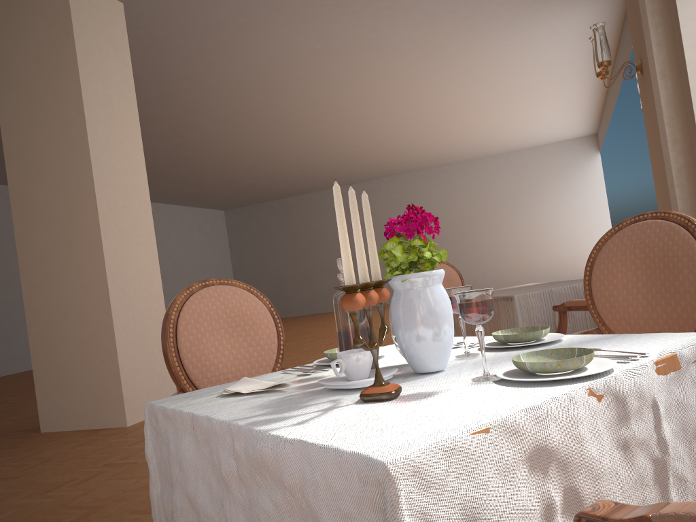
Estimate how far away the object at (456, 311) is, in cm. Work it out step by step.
Opposite edges: (458, 286), (465, 358)
Physical size ≈ 14.0 cm
Size in pixels = √((465 - 458)² + (358 - 286)²) = 72 px
Focal length ≈ 600 px
Depth = focal length × physical size / size in pixels = 600 × 14.0 / 72 = 116.7 cm
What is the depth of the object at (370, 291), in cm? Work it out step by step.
Opposite edges: (336, 182), (376, 402)
Physical size ≈ 33.5 cm
Size in pixels = √((376 - 336)² + (402 - 182)²) = 224 px
Depth = focal length × physical size / size in pixels = 600 × 33.5 / 224 = 89.7 cm
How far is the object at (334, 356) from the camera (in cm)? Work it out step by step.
Opposite edges: (314, 363), (383, 355)
Physical size ≈ 16.1 cm
Size in pixels = √((383 - 314)² + (363 - 355)²) = 69 px
Depth = focal length × physical size / size in pixels = 600 × 16.1 / 69 = 140.0 cm
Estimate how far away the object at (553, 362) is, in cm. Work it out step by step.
Opposite edges: (513, 364), (594, 356)
Physical size ≈ 12.0 cm
Size in pixels = √((594 - 513)² + (364 - 356)²) = 81 px
Depth = focal length × physical size / size in pixels = 600 × 12.0 / 81 = 88.9 cm
